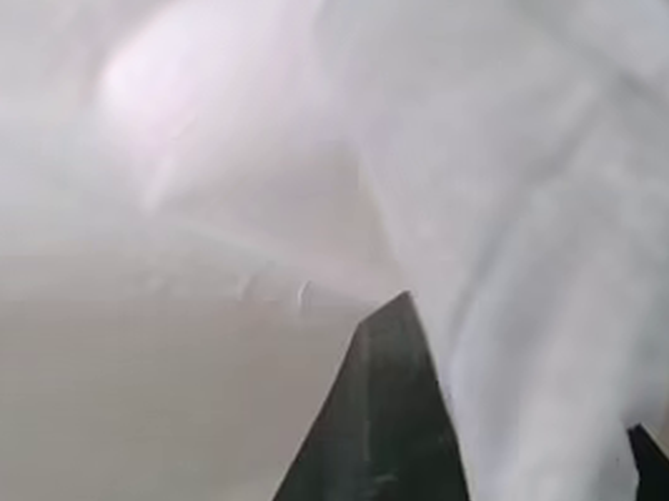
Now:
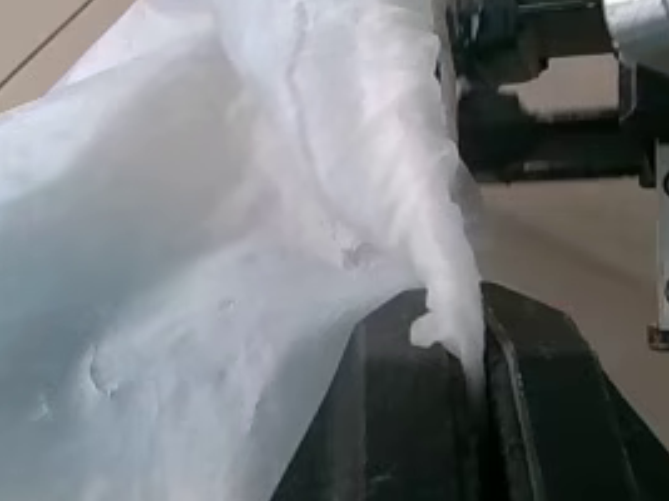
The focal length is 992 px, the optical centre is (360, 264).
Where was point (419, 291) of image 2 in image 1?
moved
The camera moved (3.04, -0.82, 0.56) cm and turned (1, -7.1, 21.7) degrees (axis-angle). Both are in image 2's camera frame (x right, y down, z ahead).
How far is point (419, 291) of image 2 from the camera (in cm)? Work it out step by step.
Match in image 1: it moved, so can't triangulate
Estimated depth ~ 9.0 cm
